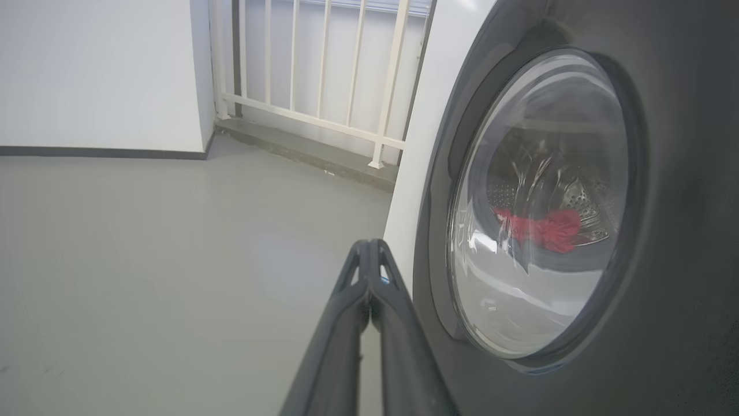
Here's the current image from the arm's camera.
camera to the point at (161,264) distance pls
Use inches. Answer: ~30 in.
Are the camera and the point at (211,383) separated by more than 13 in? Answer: Yep.
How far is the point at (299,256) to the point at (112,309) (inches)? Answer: ~18 in.
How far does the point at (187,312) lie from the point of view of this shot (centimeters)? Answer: ~63 cm.
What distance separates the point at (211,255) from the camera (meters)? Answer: ~0.81 m.
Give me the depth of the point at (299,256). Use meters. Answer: ~0.86 m.
